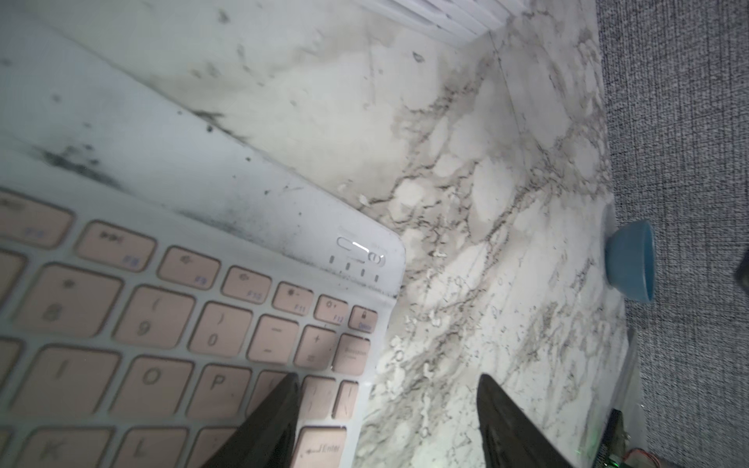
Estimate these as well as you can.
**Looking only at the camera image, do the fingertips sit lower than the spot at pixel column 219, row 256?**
yes

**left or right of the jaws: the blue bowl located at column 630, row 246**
right

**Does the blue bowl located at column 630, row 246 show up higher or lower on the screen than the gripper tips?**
higher

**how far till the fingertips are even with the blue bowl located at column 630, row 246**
~24.4 centimeters

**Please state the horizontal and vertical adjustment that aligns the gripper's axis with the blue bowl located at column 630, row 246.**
33.6 centimeters to the right / 8.0 centimeters down

